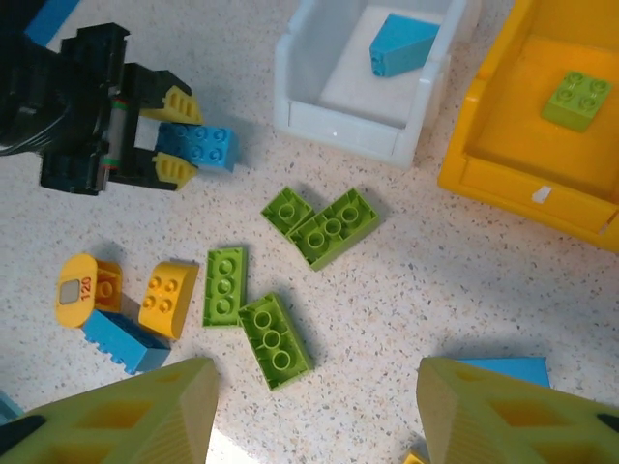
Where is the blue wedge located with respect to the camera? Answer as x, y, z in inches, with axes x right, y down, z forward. 2.9, -6.2, 12.1
